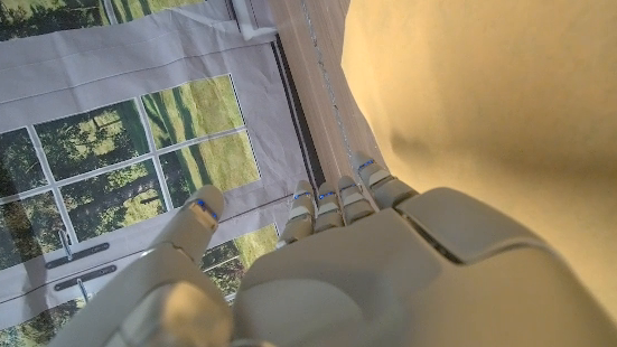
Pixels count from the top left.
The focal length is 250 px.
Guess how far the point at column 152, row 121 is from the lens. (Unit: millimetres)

533 millimetres

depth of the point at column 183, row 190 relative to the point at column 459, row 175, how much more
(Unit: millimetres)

390 millimetres

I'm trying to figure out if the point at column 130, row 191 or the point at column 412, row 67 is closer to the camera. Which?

the point at column 412, row 67

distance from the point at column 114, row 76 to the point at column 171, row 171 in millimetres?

210 millimetres

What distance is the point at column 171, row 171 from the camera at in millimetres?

535 millimetres

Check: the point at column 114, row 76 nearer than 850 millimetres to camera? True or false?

true

